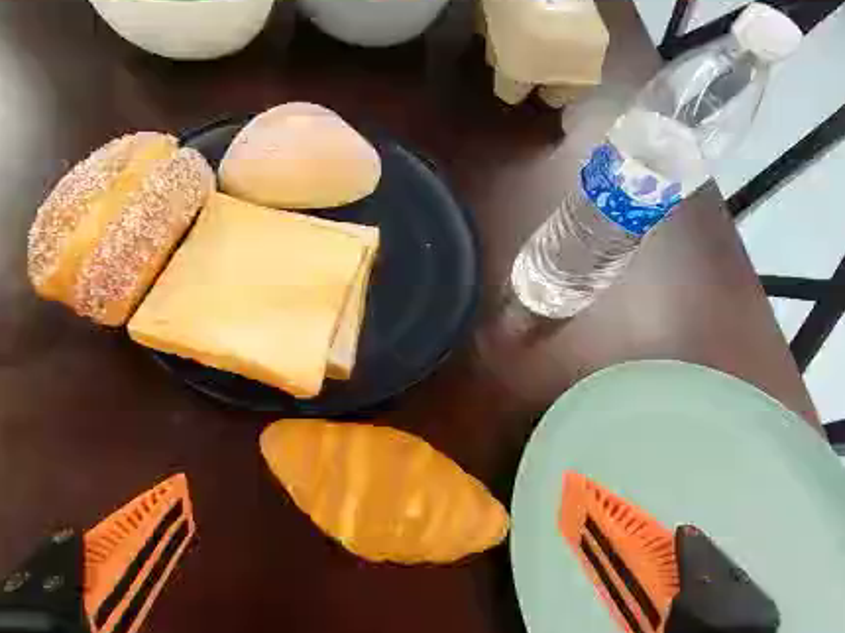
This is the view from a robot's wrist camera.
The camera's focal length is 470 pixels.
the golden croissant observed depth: 23.4 centimeters
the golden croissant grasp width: 6.8 centimeters
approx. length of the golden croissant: 12.4 centimeters
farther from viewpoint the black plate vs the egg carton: the egg carton
